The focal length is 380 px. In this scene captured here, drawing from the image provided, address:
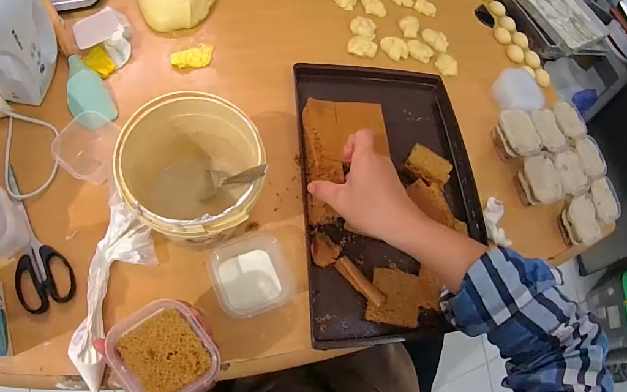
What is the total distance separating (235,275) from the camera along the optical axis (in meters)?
0.387

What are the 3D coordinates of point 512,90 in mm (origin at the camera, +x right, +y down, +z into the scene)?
(344, -164, 555)

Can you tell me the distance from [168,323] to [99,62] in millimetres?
390

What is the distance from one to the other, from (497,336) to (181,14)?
0.582m

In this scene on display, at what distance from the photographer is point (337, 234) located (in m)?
0.433

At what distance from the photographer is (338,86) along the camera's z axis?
1.664 feet

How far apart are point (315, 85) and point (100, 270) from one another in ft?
1.180

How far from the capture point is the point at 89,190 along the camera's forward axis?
39.1 centimetres

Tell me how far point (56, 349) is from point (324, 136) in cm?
38.9

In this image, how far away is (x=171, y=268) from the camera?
37.9 centimetres

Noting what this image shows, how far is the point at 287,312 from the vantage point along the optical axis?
389 mm

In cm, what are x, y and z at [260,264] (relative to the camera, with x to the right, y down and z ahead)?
(-5.5, 7.3, 39.8)

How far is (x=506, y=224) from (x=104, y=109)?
0.579 m

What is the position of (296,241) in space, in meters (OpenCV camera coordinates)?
(-0.019, 0.050, 0.416)

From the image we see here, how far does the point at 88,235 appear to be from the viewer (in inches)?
14.63

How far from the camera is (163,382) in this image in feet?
0.845

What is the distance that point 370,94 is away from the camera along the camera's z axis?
20.28 inches
